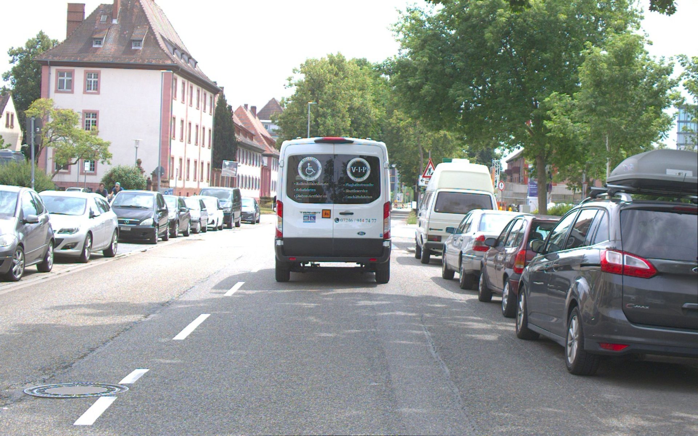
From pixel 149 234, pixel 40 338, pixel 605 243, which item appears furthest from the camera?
pixel 149 234

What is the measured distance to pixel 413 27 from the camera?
42626mm

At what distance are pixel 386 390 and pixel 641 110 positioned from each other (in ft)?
77.7

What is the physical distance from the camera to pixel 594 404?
9.72 metres

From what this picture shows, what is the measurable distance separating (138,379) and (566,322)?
437 centimetres

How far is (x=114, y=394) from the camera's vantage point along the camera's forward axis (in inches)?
368

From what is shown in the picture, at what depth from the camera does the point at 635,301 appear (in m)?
10.6

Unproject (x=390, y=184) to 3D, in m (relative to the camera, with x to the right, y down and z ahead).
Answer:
(0.71, -0.47, 20.46)

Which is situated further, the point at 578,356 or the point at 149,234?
the point at 149,234

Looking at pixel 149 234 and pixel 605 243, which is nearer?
pixel 605 243

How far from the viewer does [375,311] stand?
16554mm

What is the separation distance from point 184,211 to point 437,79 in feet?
32.3

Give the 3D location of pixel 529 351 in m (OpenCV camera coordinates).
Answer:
(1.91, 1.44, 13.04)

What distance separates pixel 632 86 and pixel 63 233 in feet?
54.8

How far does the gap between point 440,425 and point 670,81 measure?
26.5 metres

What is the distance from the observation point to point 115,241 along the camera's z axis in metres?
28.2

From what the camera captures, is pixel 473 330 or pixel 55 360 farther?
pixel 473 330

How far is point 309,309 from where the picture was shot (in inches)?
661

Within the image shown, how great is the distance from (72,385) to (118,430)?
75.9 inches

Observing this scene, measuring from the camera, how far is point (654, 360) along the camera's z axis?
11.0 meters

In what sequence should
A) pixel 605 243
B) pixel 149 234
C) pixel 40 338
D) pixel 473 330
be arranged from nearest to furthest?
pixel 605 243 < pixel 40 338 < pixel 473 330 < pixel 149 234

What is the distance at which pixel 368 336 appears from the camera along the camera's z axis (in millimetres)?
13535

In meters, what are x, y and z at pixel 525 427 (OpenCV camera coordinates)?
(1.23, 1.46, 8.57)
